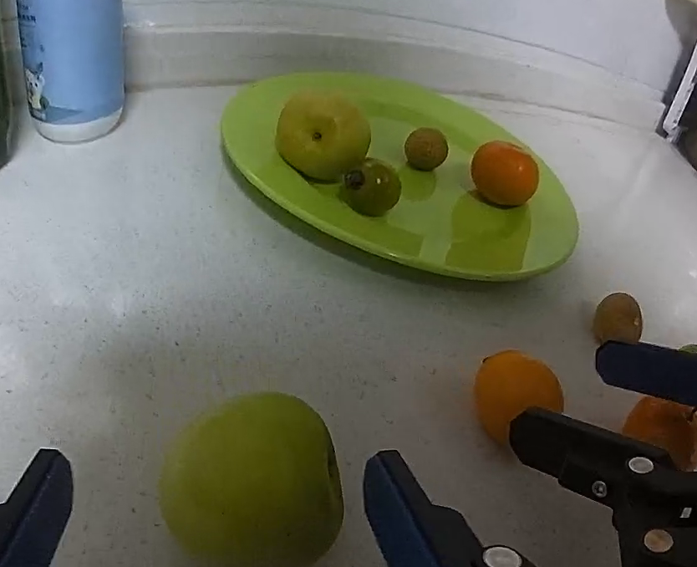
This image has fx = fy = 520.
> At which pixel can you see a small brown fruit, and how far away, in cm?
(424,150), 30.3 cm
> Is the point at (190,406) nearer the camera than the point at (207,38), or is it the reverse?
Closer: the point at (190,406)
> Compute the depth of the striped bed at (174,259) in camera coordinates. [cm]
There isn't a striped bed in this view.
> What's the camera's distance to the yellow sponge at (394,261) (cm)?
There isn't a yellow sponge in this view.
> Tell me how far into the scene the green apple at (252,493) sits, measured from the camera. [cm]
10.5 cm or so.
> Quick one: depth of the green plate at (501,248) (cm)?
About 26.2 cm.
> Point to an orange.
(505,171)
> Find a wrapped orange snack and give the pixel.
I can't see the wrapped orange snack here.
